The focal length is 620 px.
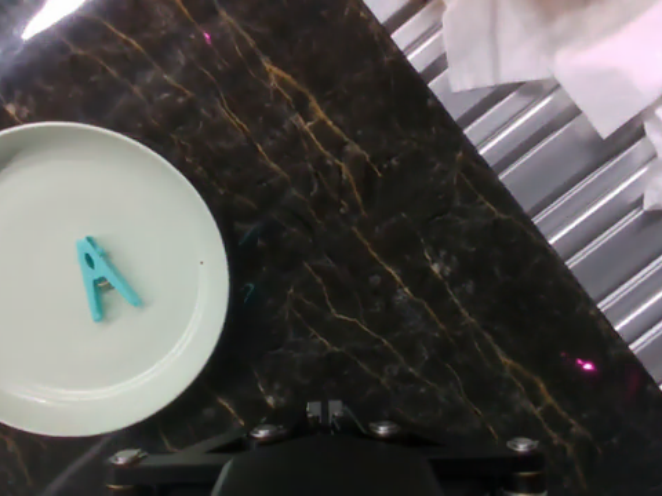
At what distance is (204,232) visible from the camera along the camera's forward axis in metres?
0.399

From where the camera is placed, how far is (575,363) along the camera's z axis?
44.2cm

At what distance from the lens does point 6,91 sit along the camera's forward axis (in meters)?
0.393

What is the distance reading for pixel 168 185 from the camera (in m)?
0.393

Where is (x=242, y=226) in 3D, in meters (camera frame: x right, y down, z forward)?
(-0.059, -0.014, 0.414)

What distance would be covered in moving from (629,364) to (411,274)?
0.561 ft

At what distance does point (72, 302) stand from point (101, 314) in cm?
2.1

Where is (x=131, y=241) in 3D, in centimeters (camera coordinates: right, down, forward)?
(-13.0, -0.4, 40.7)

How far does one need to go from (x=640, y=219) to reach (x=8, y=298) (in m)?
0.426

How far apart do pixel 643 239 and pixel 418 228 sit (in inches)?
6.22

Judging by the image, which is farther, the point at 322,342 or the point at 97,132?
the point at 322,342

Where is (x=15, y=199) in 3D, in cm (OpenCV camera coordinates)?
(-19.9, -3.1, 39.8)

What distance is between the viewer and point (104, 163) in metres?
0.394

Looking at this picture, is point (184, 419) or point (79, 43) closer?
point (79, 43)

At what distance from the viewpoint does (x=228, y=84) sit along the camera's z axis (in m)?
0.400

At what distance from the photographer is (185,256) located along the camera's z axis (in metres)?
0.409

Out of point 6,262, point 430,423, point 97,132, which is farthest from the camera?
point 430,423

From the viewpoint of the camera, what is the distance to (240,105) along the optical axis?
403 millimetres

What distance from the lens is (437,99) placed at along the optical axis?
411mm

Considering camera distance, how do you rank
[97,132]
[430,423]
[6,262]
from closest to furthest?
[97,132] → [6,262] → [430,423]

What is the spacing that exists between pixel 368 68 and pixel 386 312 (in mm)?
164

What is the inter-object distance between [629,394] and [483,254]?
15.0 centimetres
